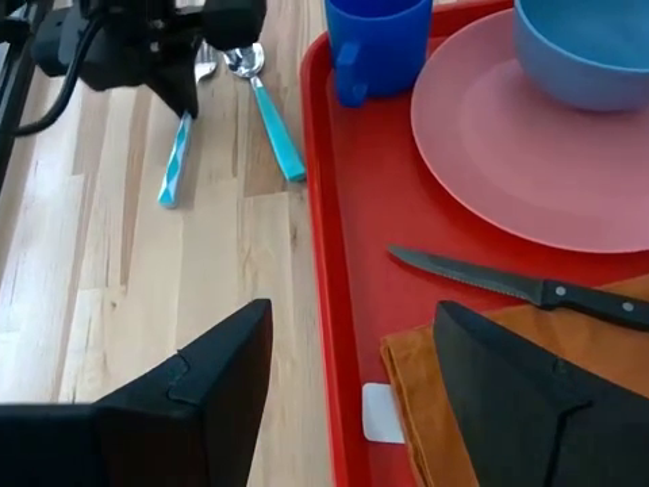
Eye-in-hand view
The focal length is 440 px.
Find out if the teal-handled spoon seen at <275, 129> is farther than 9 inches from the camera
Return a boolean. True
Find out if the surface at <326, 94> is farther than 40 inches from the camera
Return a boolean. False
Find out if the surface at <601, 26> is farther than 6 inches from the camera
Return a boolean. True
Find out if the surface at <429, 242> is farther than 7 inches from the camera
Return a boolean. True
Find out if the surface at <79, 108> is farther than 24 inches from the camera
Return a boolean. False
Find out if the surface at <87, 303> is farther than 20 inches from the camera
Return a boolean. False
the depth at the surface at <477, 261>? A rough figure will do. Approx. 13 inches.
